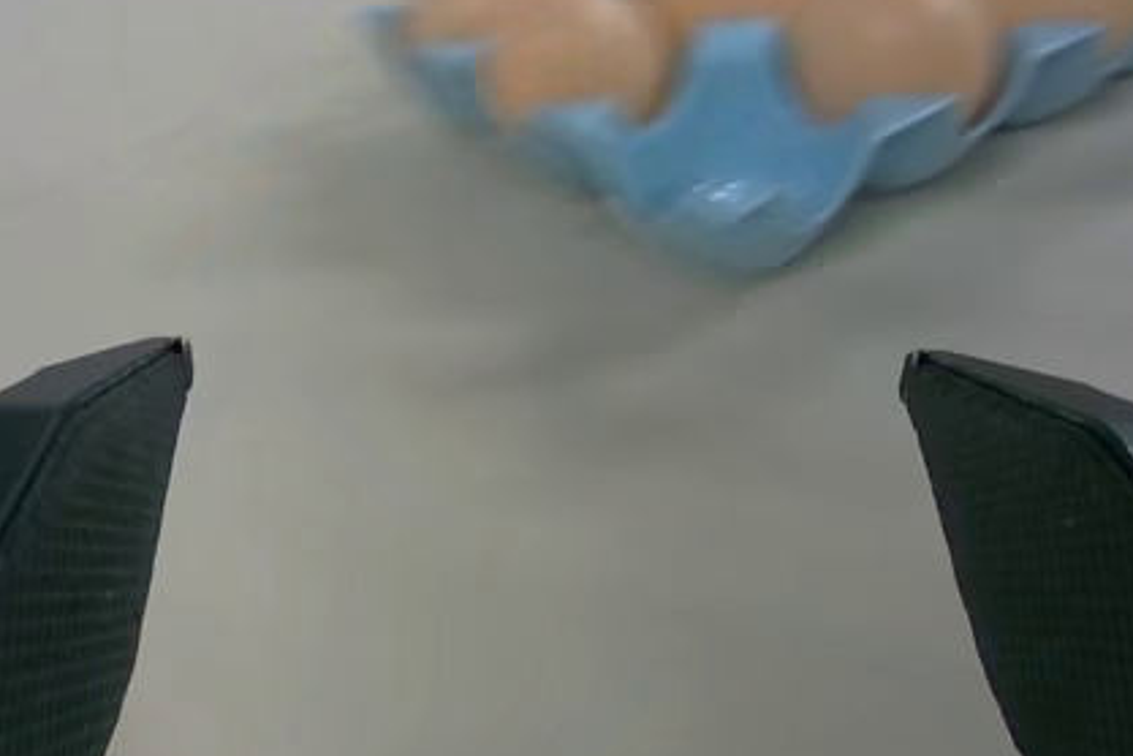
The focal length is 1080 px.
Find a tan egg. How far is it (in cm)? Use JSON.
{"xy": [574, 39], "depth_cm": 22.3}
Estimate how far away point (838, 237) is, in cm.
20.8
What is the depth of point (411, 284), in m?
0.206
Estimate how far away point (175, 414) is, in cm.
9.8
